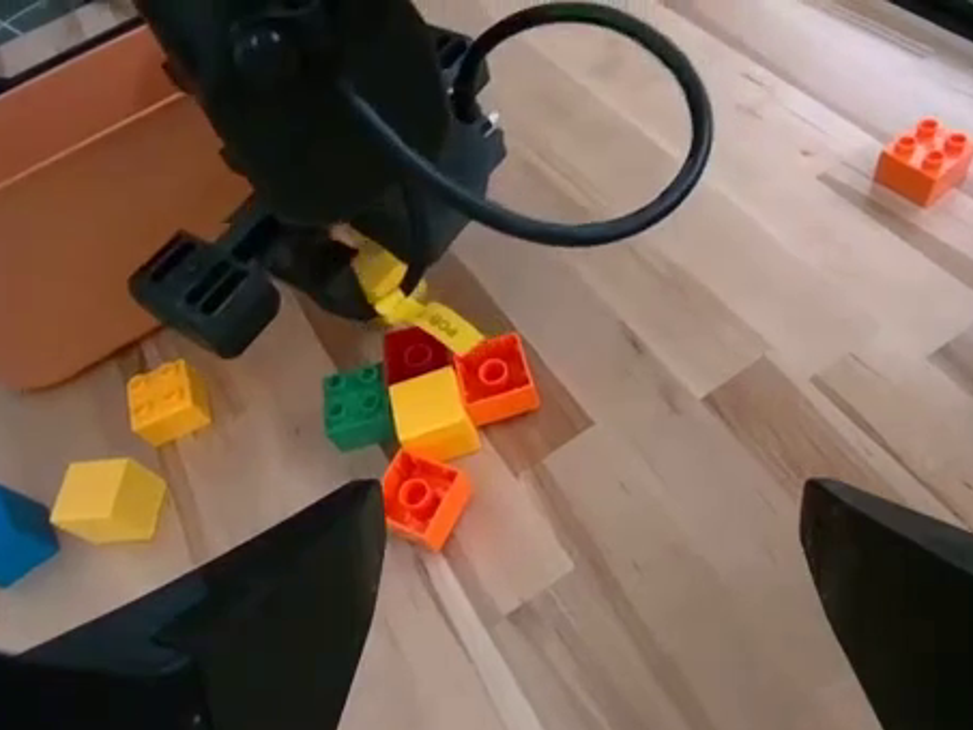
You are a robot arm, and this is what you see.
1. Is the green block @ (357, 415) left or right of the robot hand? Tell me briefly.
Left, no doubt.
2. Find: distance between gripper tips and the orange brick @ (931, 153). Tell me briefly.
About 319mm.
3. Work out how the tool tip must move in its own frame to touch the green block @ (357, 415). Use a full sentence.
It's 92mm to the left, 68mm down and 198mm forward in the gripper's frame.
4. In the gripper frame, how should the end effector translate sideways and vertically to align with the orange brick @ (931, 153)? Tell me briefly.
It's 181mm to the right and 44mm up.
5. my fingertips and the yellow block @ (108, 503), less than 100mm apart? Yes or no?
no
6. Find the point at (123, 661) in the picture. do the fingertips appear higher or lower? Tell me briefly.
In the picture, the fingertips appear higher than the point at (123, 661).
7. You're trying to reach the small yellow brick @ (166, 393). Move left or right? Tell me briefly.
From what I can see, left.
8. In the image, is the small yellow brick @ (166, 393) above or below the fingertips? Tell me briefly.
The small yellow brick @ (166, 393) appears above the fingertips in the image.
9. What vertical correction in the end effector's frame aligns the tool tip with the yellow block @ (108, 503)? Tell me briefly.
Shift 99mm down.
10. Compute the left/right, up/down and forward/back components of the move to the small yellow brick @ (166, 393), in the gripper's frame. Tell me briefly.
Shift 193mm to the left, 67mm down and 222mm forward.
